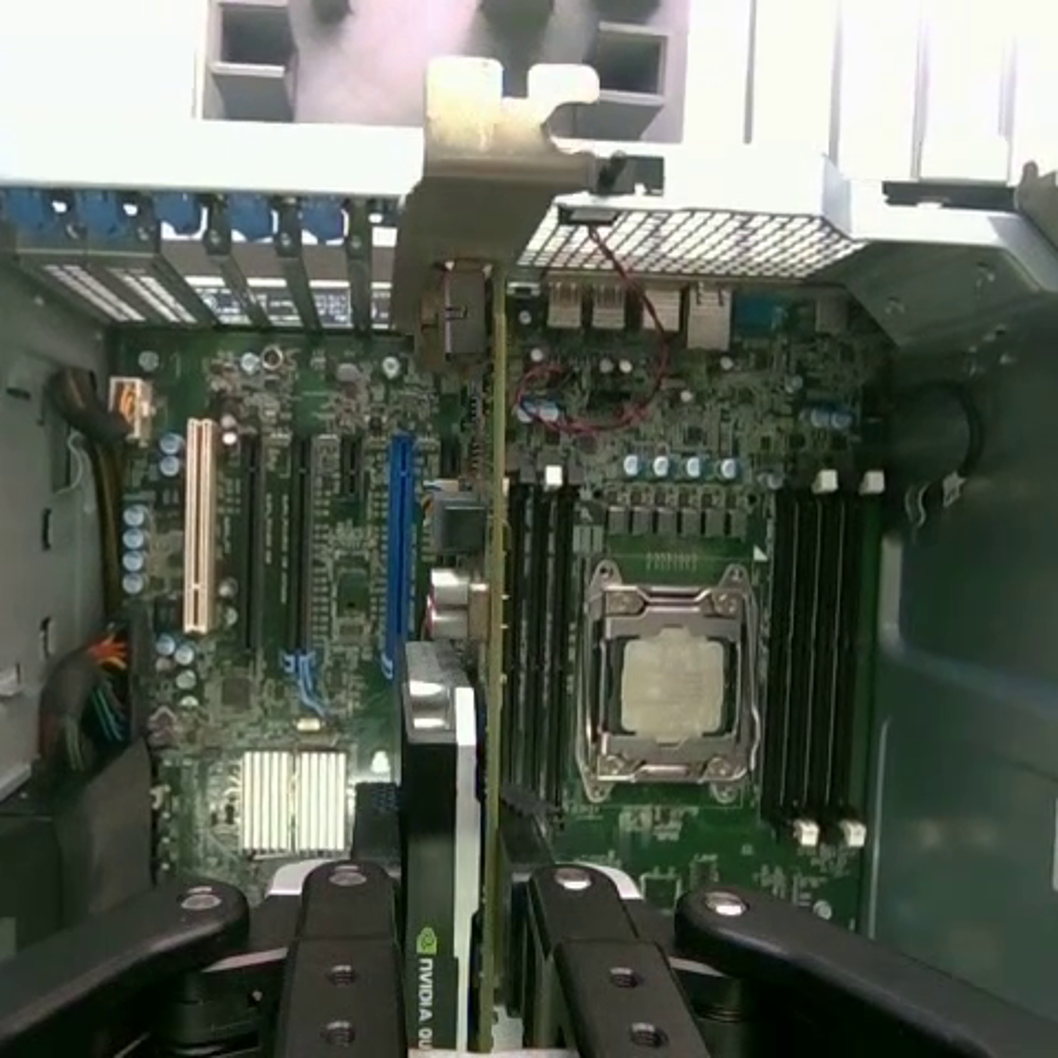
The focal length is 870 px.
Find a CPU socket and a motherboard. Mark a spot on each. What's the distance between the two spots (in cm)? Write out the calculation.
CPU socket: at (666, 688), depth: about 36.2 cm
Motherboard: at (693, 472), depth: about 35.9 cm
Difference across the image: about 9.1 cm
Depth difference = 36.2 - 35.9 = 0.3 cm
Straight-line distance = sqrt(difference across the image^2 + depth difference^2) = sqrt(9.1^2 + 0.3^2) = 9.1 cm
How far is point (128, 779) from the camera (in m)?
0.319
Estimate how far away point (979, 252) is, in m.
0.241
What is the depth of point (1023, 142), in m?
0.386
